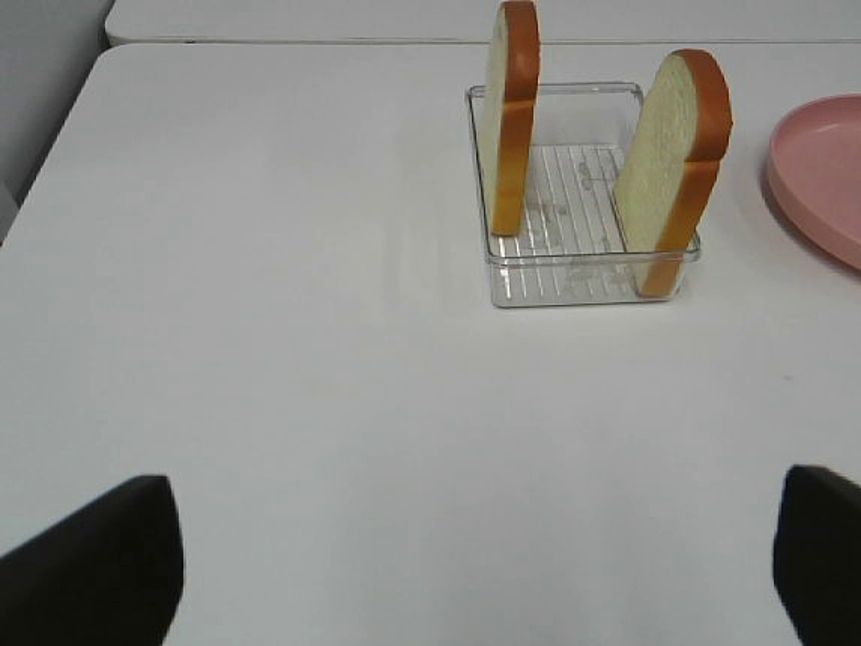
The arm's lateral step to align the jaws with the bread at (672, 158) is 11.9 centimeters right.
From the hand camera's perspective, the bread at (672, 158) is offset from the gripper centerline by 1.0 centimeters up.
Ignoring sideways offset, the bread at (672, 158) is ahead of the fingertips along the tool axis by 34.1 centimeters.
